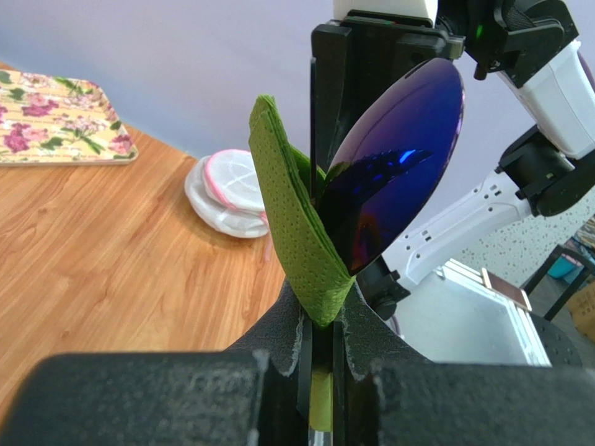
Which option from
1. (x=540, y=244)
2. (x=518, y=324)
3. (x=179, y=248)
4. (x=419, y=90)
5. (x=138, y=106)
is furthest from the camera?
(x=540, y=244)

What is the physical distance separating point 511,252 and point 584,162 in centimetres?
212.9

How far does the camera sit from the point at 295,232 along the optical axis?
96mm

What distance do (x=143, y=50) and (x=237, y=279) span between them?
1.497 ft

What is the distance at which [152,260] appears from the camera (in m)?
0.565

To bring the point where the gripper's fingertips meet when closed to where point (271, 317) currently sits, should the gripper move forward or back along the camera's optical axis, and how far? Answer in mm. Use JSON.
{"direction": "back", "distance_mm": 52}

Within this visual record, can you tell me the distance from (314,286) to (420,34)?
0.564 feet

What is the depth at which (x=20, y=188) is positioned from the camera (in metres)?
0.548

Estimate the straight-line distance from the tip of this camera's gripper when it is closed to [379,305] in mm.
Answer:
423

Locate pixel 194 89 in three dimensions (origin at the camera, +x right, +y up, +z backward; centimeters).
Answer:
(-19.1, 25.0, -77.1)

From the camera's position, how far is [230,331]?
0.543 m

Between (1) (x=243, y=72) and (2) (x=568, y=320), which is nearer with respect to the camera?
(1) (x=243, y=72)

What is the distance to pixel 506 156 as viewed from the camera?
49.8cm

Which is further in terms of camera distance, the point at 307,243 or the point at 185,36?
the point at 185,36

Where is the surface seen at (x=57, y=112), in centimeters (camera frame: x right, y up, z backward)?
(-38.6, 17.9, -67.6)

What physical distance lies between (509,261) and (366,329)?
261.1 centimetres

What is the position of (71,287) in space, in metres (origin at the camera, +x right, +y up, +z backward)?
(-0.263, -0.075, -0.486)

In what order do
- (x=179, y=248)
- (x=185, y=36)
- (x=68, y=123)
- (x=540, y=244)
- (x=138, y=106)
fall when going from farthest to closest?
(x=540, y=244) → (x=138, y=106) → (x=185, y=36) → (x=68, y=123) → (x=179, y=248)

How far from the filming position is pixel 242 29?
0.699 metres

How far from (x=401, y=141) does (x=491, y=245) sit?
251.1 centimetres

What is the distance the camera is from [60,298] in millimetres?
471

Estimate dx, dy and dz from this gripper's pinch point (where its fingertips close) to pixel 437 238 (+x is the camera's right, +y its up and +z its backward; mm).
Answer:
(179, 0, -379)

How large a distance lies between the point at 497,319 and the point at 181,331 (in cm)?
71.5

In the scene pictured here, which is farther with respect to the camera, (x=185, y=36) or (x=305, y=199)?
(x=185, y=36)

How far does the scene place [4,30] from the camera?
75.3 centimetres

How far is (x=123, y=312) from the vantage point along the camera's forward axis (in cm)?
49.3

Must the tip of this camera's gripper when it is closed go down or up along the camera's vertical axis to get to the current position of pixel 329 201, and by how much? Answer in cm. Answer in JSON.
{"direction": "up", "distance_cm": 2.6}
